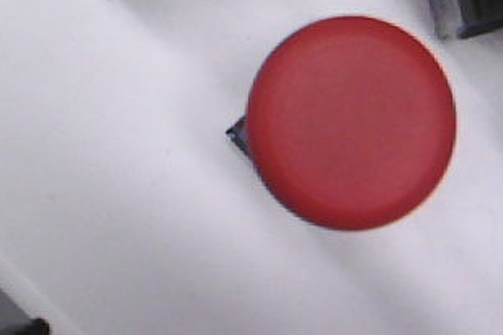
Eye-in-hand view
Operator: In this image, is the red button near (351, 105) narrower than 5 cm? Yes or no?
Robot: yes
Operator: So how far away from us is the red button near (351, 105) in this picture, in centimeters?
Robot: approx. 14.2 cm
